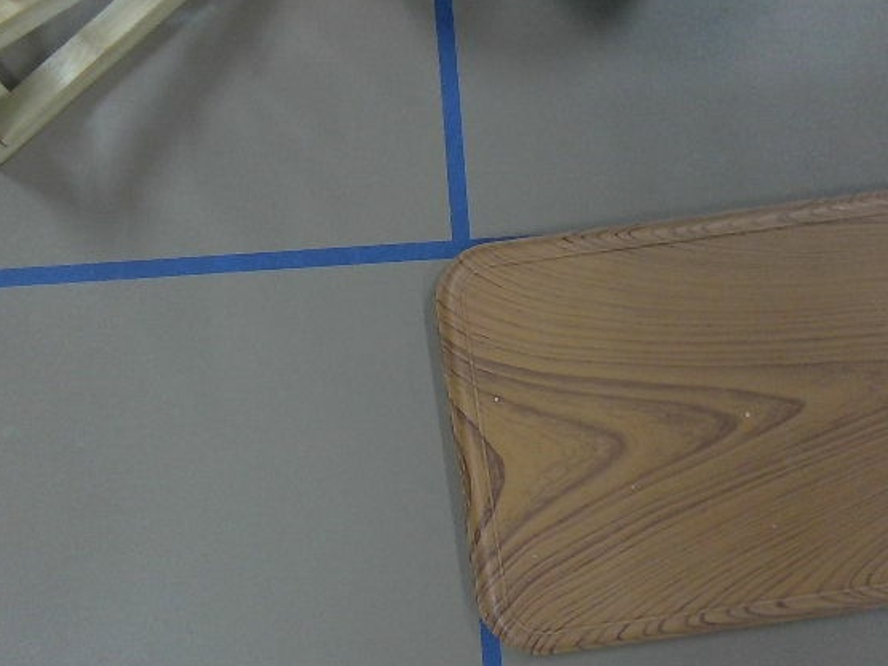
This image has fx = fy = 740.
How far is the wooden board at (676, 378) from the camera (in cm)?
38.4
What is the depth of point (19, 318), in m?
0.41
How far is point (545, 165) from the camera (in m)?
0.41
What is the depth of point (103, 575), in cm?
39.6
